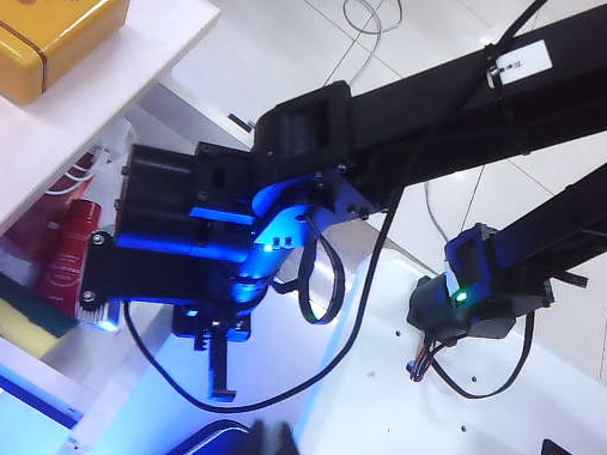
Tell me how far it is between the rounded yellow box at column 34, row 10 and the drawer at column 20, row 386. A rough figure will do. 32 centimeters
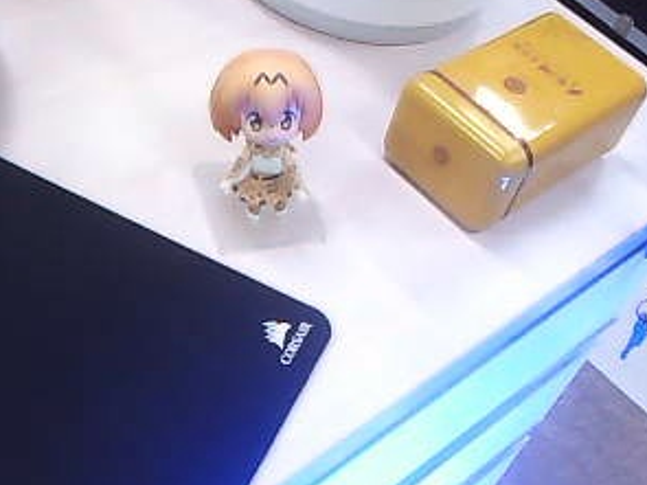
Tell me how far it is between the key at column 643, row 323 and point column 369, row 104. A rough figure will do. 28 centimeters
